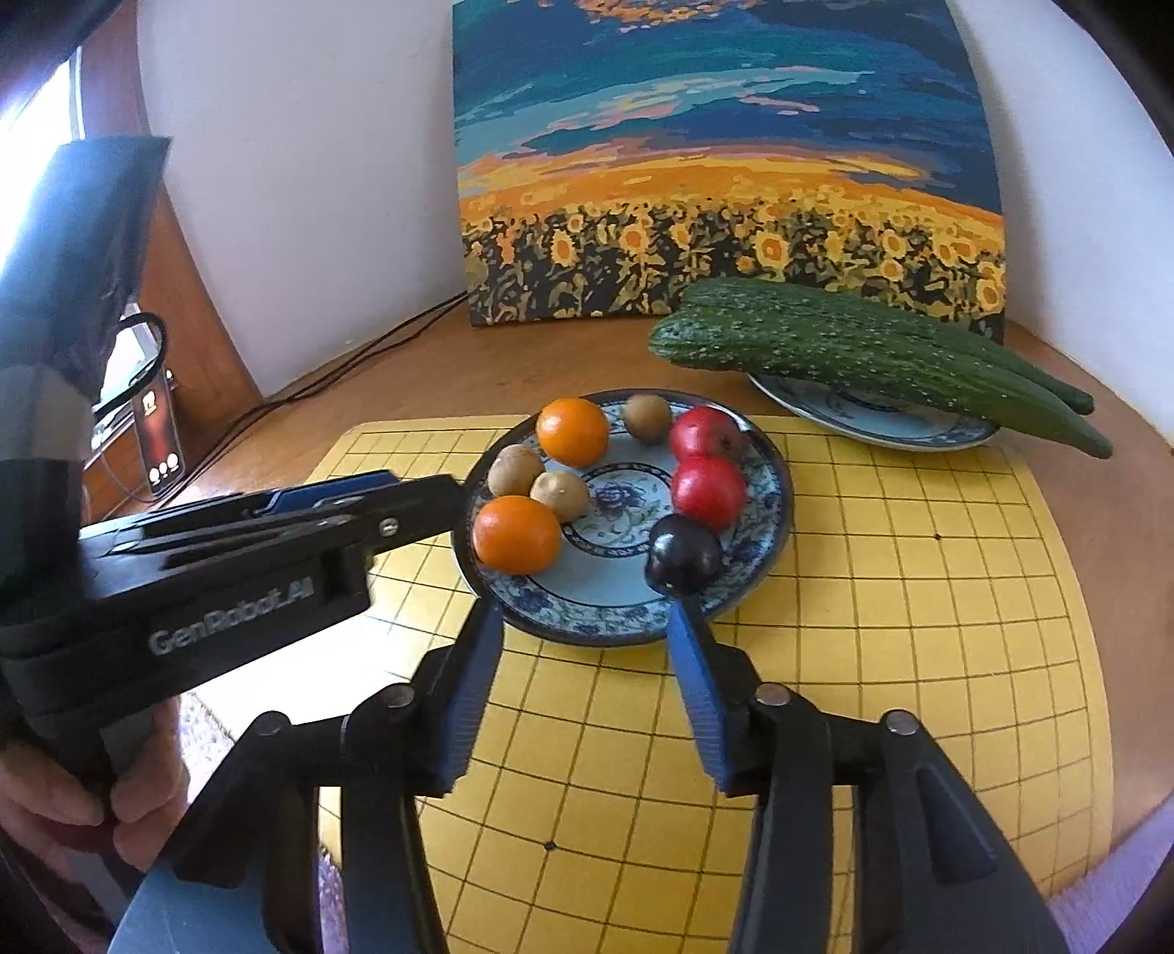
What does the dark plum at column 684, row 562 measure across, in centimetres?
About 2.6cm
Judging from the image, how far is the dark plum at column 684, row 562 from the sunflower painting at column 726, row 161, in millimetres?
About 314mm
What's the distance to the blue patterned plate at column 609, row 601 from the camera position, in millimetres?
About 166mm
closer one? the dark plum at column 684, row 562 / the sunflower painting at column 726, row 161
The dark plum
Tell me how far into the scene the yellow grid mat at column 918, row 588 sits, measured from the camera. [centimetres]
About 14.2cm
